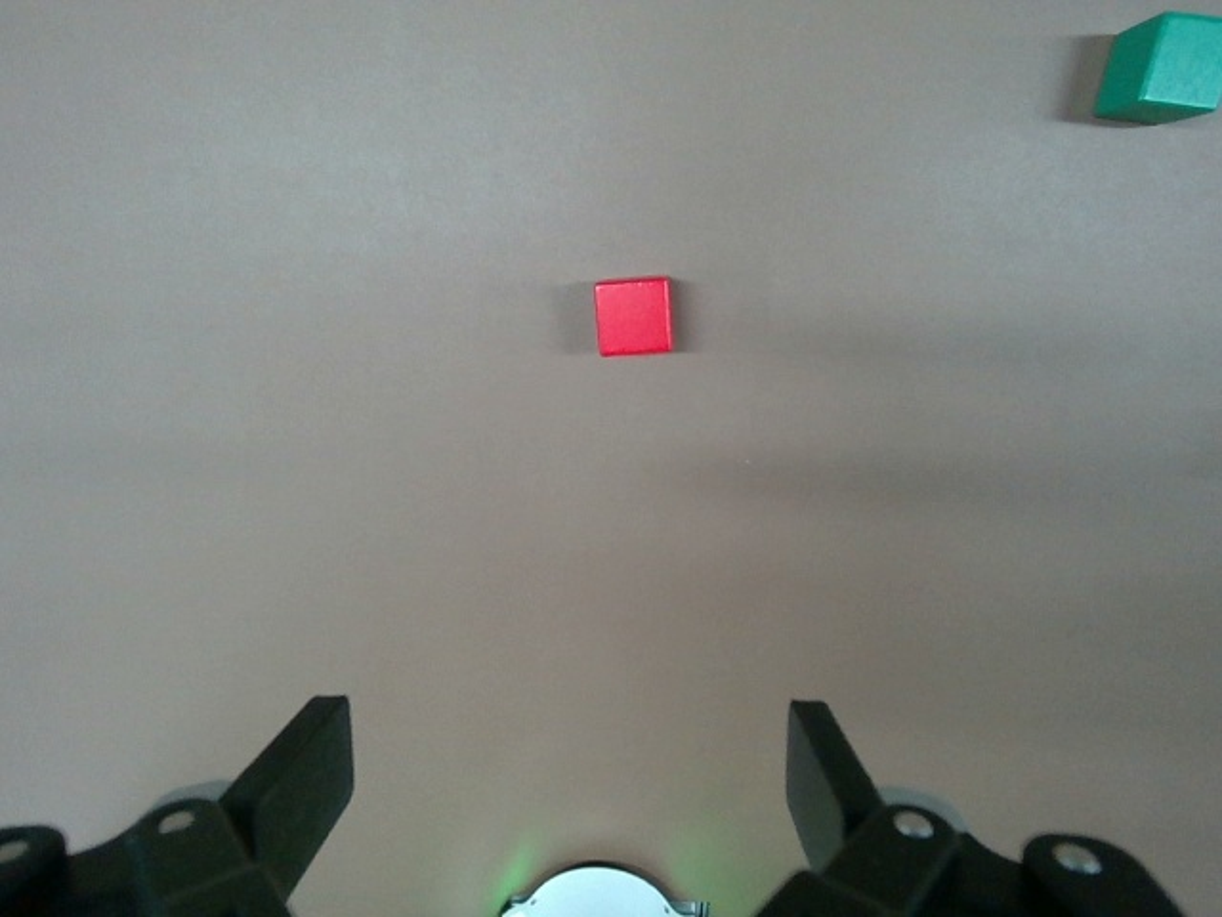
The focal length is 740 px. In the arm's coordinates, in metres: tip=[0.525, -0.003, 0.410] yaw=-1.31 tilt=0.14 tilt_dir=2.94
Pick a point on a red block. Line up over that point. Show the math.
Red block: at (631, 306)
Where the gripper would land: (638, 430)
Offset right in the picture ≈ -0.001 m
Offset up in the picture ≈ 0.093 m
Picture right, in the arm's axes = (cos(yaw), sin(yaw)) = (cos(-1.31), sin(-1.31)) = (0.258, -0.966)
Picture up, in the arm's axes = (-sin(yaw), cos(yaw)) = (0.966, 0.258)
Move = offset right × picture right + offset up × picture up = -0.001 × (0.258, -0.966) + 0.093 × (0.966, 0.258) = (0.090, 0.025) m
New position = tip + move = (0.525, -0.003) + (0.090, 0.025) = (0.615, 0.022) m
Distance to move = √(0.090² + 0.025²) = 0.093 m
Lined up before the move (within 0.02 m)? 0.093 ≥ 0.02, so no
